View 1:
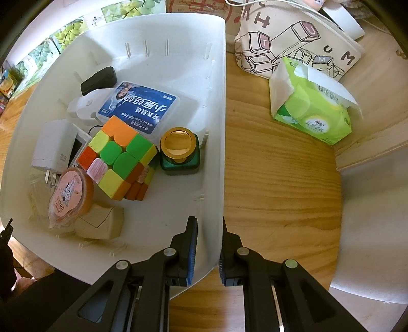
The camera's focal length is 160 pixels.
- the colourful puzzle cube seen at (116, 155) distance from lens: 12cm.
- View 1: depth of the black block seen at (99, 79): 16cm.
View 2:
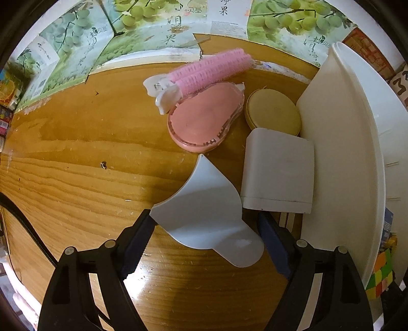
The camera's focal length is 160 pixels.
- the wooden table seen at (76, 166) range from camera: 12cm.
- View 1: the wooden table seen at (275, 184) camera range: 19cm.
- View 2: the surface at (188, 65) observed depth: 12cm.
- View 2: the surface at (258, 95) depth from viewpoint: 12cm.
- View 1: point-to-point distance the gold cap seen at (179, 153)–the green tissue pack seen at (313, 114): 19cm.
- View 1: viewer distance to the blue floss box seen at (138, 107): 15cm.
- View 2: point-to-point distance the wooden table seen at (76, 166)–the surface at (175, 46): 18cm.
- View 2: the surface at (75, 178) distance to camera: 12cm.
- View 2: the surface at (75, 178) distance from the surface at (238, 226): 16cm.
